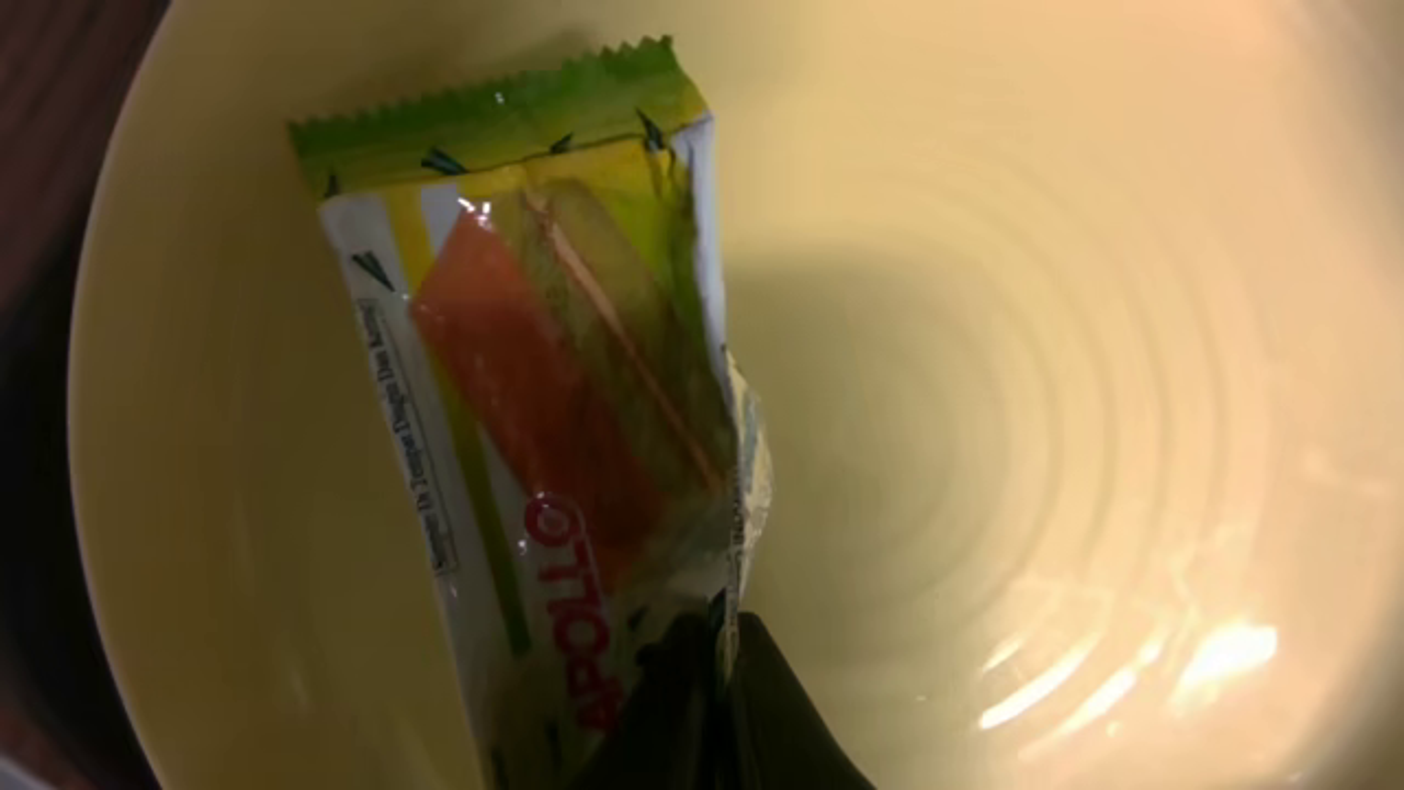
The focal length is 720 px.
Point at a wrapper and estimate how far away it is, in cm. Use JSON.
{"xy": [518, 187], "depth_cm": 8.3}
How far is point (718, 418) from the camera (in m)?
0.086
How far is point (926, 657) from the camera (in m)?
0.099
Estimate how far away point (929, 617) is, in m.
0.099
